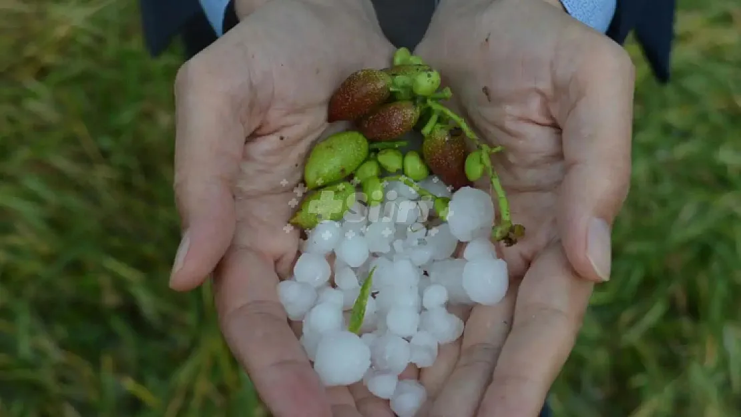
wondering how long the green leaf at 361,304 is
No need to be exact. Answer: About 2 cm
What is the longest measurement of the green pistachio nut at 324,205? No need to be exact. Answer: About 2 cm
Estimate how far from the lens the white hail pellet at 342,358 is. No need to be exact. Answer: About 30 cm
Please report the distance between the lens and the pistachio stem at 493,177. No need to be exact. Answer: About 32 cm
